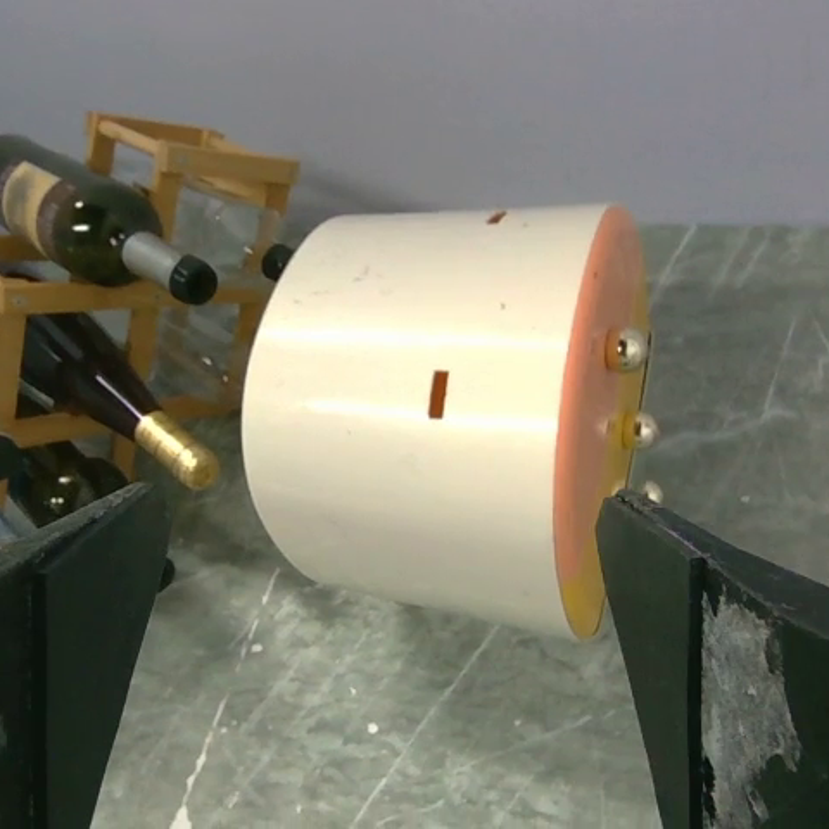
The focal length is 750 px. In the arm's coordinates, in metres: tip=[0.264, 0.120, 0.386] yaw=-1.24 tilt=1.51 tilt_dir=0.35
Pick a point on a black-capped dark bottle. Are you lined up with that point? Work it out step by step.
Black-capped dark bottle: pixel (69, 208)
Going straight down, the gripper lands at: (574, 808)
Offset right in the image ≈ -0.266 m
Offset up in the image ≈ 0.330 m
Image right, in the arm's axes = (cos(yaw), sin(yaw)) = (cos(-1.24), sin(-1.24)) = (0.325, -0.946)
Image up, in the arm's axes = (-sin(yaw), cos(yaw)) = (0.946, 0.325)
Move = offset right * image right + offset up * image up = -0.266 * (0.325, -0.946) + 0.330 * (0.946, 0.325) = (0.226, 0.359) m
Target = tip + move = (0.264, 0.120) + (0.226, 0.359) = (0.490, 0.479) m
Distance to move = sqrt(0.226^2 + 0.359^2) = 0.424 m
Lined up (within 0.02 m)? 0.424 >= 0.02, so no
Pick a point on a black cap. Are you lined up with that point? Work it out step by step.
Black cap: pixel (190, 280)
Going straight down, the gripper lands at: (574, 808)
Offset right in the image ≈ -0.174 m
Offset up in the image ≈ 0.259 m
Image right, in the arm's axes = (cos(yaw), sin(yaw)) = (cos(-1.24), sin(-1.24)) = (0.325, -0.946)
Image up, in the arm's axes = (-sin(yaw), cos(yaw)) = (0.946, 0.325)
Move = offset right * image right + offset up * image up = -0.174 * (0.325, -0.946) + 0.259 * (0.946, 0.325) = (0.188, 0.249) m
Target = tip + move = (0.264, 0.120) + (0.188, 0.249) = (0.452, 0.369) m
Distance to move = sqrt(0.188^2 + 0.249^2) = 0.312 m
Lined up (within 0.02 m)? 0.312 >= 0.02, so no
